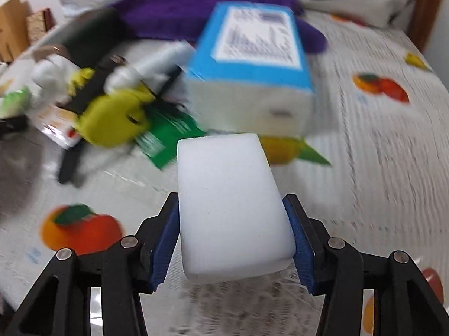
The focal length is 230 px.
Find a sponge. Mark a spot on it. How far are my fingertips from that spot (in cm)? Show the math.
Where the fingertips would meet: at (235, 202), depth ≈ 12.9 cm
Sponge: at (232, 207), depth ≈ 10.2 cm
Ahead = object depth - fingertip depth = 10.2 - 12.9 = -2.7 cm
Right of the fingertips ≈ -0.1 cm
Down from the fingertips ≈ -0.6 cm
Straight-line distance = sqrt(ahead^2 + right^2 + down^2) = sqrt((-2.7)^2 + (-0.1)^2 + (-0.6)^2) = 2.8 cm
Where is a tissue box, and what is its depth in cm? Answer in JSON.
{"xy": [254, 62], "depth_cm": 15.3}
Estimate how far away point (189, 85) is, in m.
0.151
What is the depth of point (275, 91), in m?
0.147
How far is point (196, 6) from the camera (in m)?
0.380
